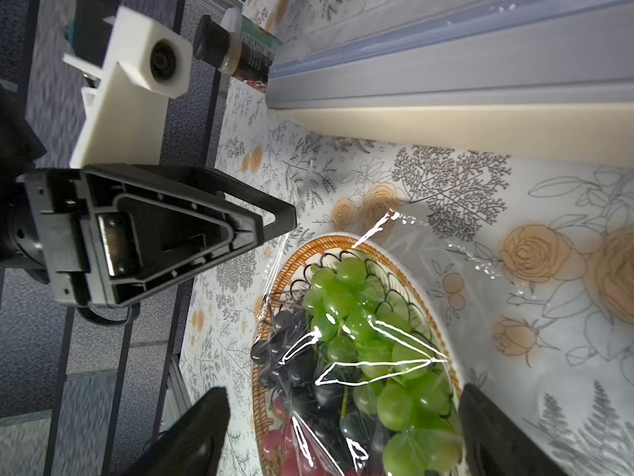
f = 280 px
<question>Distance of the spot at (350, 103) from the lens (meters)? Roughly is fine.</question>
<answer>0.16</answer>
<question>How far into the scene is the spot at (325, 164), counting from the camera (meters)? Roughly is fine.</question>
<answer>0.28</answer>
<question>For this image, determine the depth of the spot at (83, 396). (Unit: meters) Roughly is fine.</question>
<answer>0.61</answer>
